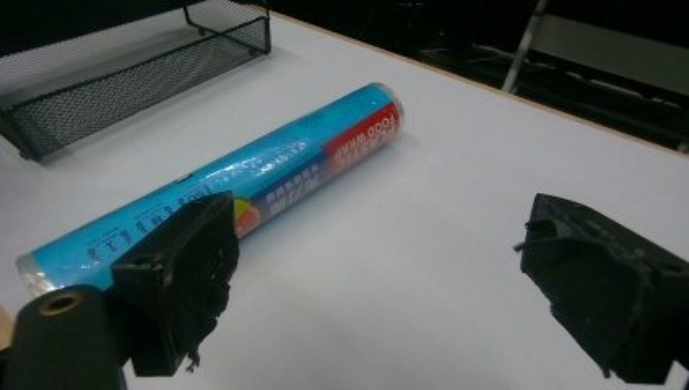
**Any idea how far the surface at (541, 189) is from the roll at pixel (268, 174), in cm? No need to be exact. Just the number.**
26

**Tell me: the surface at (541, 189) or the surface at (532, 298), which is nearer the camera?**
surface at (532, 298)

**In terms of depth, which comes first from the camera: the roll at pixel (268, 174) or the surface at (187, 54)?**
roll at pixel (268, 174)

